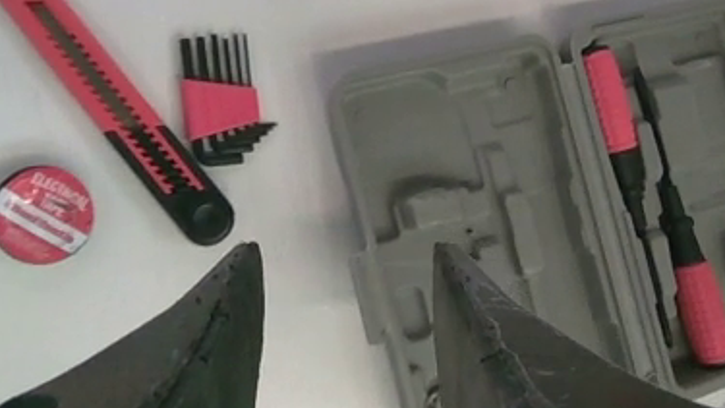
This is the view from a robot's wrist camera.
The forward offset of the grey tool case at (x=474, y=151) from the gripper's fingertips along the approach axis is 16.6 centimetres.
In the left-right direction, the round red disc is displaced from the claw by 13.3 centimetres left.
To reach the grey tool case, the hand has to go right.
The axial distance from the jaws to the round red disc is 11.3 centimetres.
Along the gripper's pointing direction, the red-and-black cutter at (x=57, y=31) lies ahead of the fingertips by 17.8 centimetres.
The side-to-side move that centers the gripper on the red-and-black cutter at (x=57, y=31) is 13.0 centimetres left.
